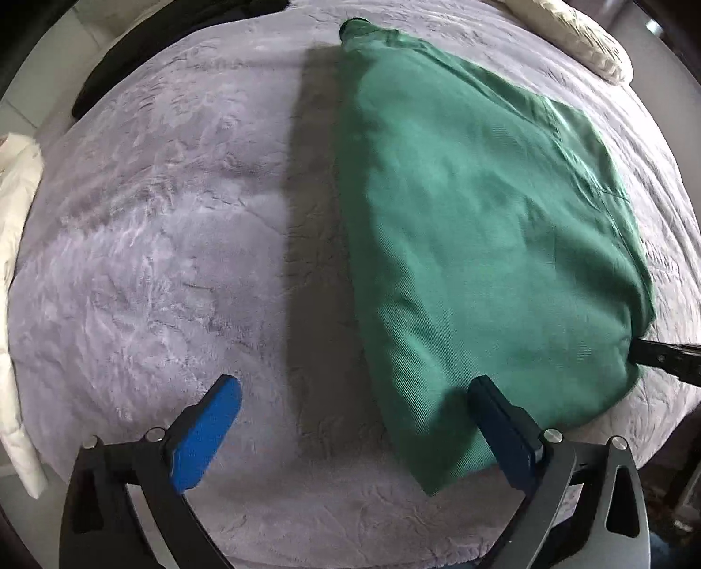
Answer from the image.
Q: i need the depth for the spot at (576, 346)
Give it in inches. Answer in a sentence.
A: The depth is 4.5 inches.
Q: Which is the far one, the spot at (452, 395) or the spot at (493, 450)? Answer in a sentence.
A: The spot at (452, 395) is the more distant one.
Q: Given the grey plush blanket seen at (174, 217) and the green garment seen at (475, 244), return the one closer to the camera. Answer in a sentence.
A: The green garment is closer to the camera.
